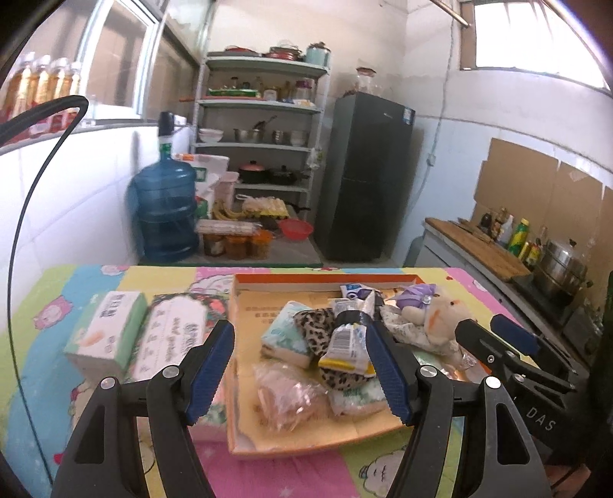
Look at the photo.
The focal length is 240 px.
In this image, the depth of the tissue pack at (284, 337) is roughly 228mm.
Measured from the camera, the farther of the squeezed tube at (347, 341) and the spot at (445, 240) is the spot at (445, 240).
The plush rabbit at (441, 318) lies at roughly 204mm from the camera.
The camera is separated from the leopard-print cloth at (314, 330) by 219mm.
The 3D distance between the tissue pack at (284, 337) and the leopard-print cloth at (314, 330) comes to 33mm.
